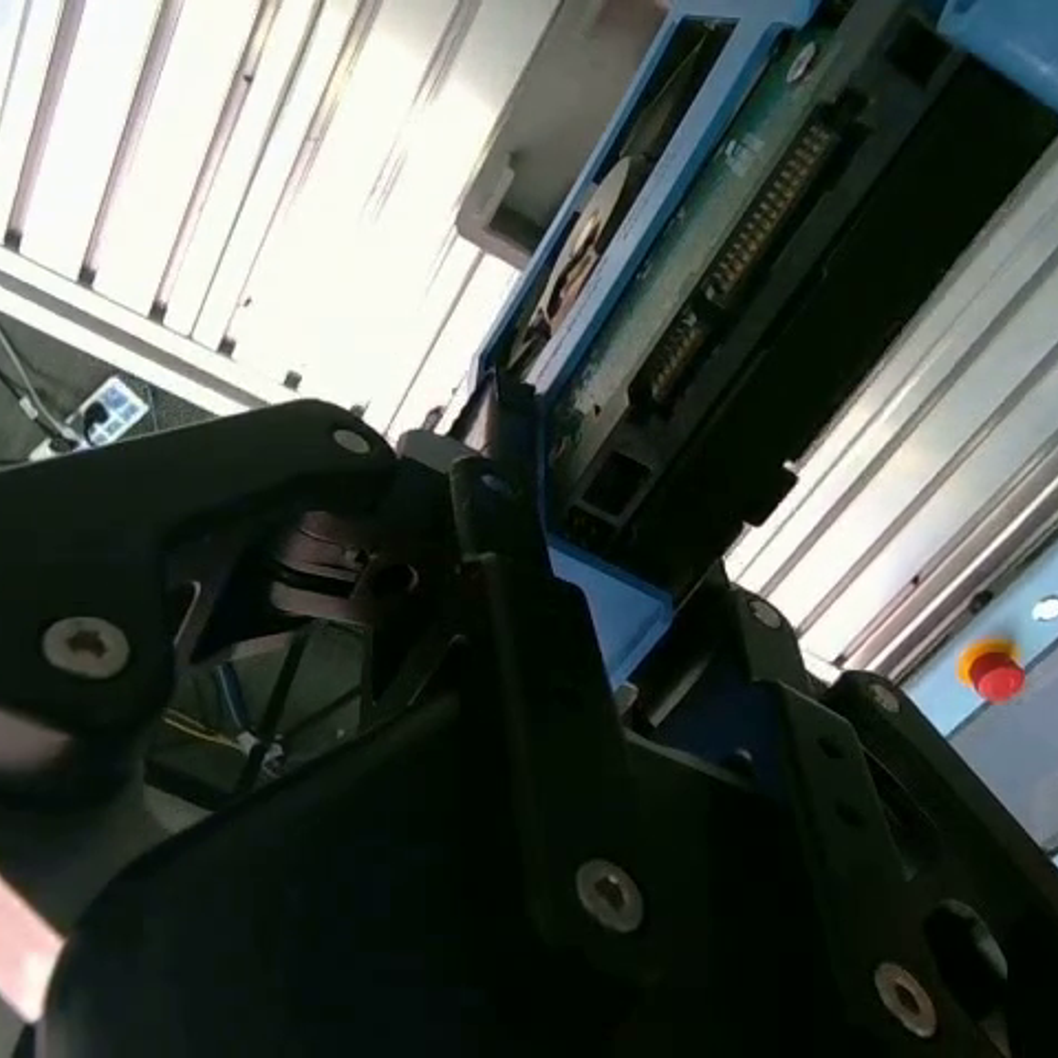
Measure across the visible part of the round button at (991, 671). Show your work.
Real span ≈ 3.1 cm
Endpoints: (978, 657), (1015, 695)
Span in the image = √((1015 − 978)² + (695 − 657)²) = 53 px
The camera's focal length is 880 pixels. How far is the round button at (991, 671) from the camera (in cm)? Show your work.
Depth = focal length × real span ÷ span in the image = 880 × 3.1 ÷ 53 = 51.5 cm
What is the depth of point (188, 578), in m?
0.090
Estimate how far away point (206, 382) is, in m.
0.501
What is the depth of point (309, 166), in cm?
44.1
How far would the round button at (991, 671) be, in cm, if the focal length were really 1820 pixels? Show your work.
Depth = focal length × real span ÷ span in the image = 1820 × 3.1 ÷ 53 = 106.5 cm
